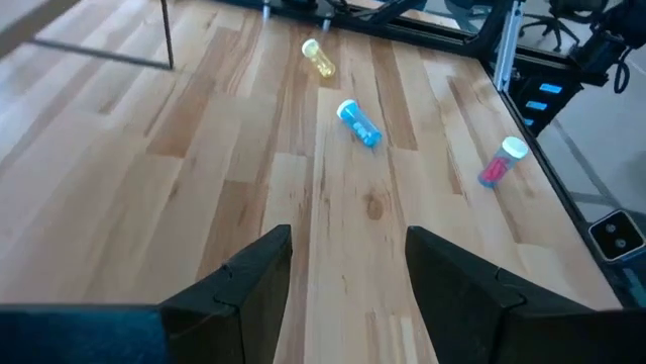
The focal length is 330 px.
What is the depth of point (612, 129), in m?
2.529
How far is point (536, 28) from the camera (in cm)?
333.6
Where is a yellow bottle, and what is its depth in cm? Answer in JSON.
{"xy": [313, 52], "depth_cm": 49.0}
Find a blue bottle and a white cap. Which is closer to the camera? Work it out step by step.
Blue bottle: at (350, 114), depth: about 40.7 cm
White cap: at (515, 146), depth: about 36.1 cm
Comparison: 36.1 < 40.7
Answer: white cap
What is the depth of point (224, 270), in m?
0.072
